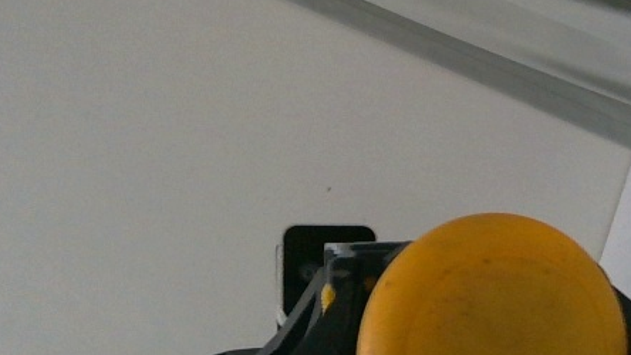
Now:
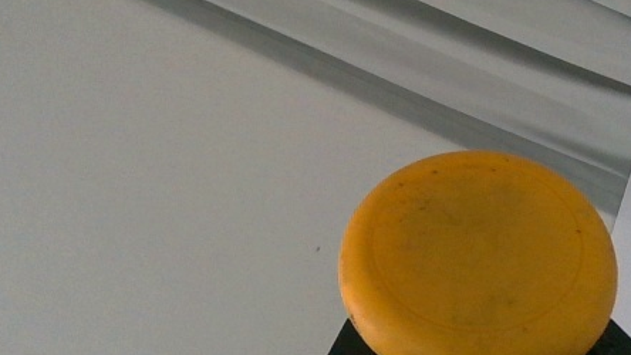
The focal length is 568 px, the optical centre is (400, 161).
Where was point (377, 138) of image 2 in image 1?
[386, 74]
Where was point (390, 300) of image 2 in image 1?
moved
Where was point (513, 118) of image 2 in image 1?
[528, 49]
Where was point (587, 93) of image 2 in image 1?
[607, 18]
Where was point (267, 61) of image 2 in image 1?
out of view
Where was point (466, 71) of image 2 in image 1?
out of view
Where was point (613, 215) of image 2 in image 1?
out of view
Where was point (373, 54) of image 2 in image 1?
out of view
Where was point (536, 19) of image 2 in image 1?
out of view
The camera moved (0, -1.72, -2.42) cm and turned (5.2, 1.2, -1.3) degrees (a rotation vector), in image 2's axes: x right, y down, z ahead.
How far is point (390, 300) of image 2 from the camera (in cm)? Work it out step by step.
In image 1: it moved, so can't triangulate
Depth by eye ≈ 6.8 cm
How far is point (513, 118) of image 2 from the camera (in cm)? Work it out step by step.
In image 1: (528, 49)
Lens distortion: small
With the camera's turn undone = (528, 49) rotated by (-5.2, -1.2, 1.3) degrees = (516, 105)
Shift in y = 105 − 118 = -13 px
Pixels from centre = 105 − 161 = -56 px
Depth = (focal length × move down − pixels from centre × move ahead) ÷ shift = (568 × (-1.72) − (-56) × (-2.42)) ÷ (-13) = (-976.96 − 135.52) ÷ (-13) = -1112.48 ÷ (-13) = 85.6 cm
